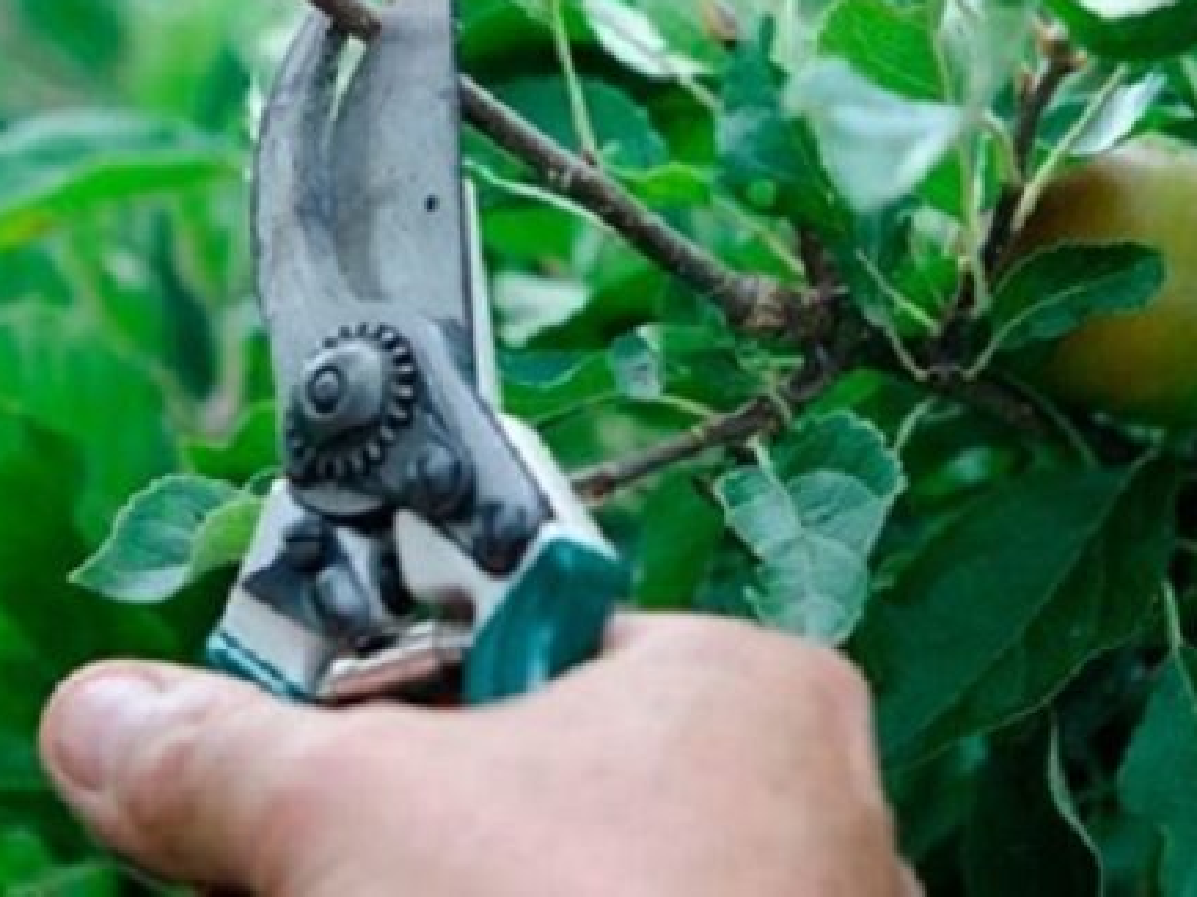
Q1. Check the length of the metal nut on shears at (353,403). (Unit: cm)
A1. about 2.6 centimeters

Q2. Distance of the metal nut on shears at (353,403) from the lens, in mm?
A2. about 797 millimeters

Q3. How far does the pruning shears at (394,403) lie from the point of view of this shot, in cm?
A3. about 79.9 centimeters

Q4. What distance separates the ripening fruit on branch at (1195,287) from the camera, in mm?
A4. about 867 millimeters

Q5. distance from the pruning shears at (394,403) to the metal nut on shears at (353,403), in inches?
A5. about 0.3 inches

